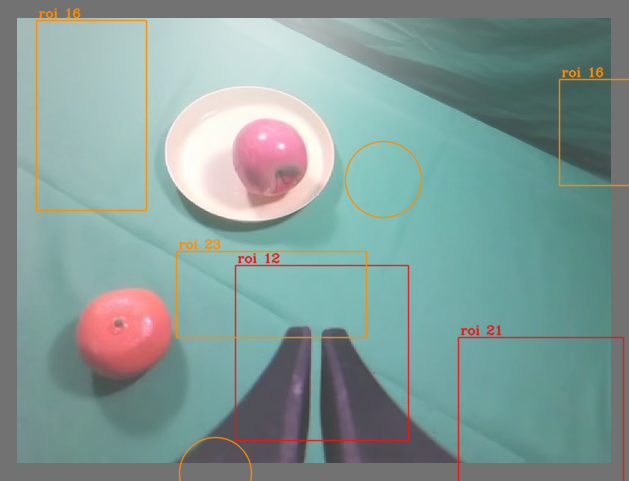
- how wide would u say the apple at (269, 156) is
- 7.3 centimeters
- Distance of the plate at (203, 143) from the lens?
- 52.3 centimeters
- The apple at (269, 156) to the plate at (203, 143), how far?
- 12.7 centimeters
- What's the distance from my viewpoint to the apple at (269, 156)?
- 43.3 centimeters
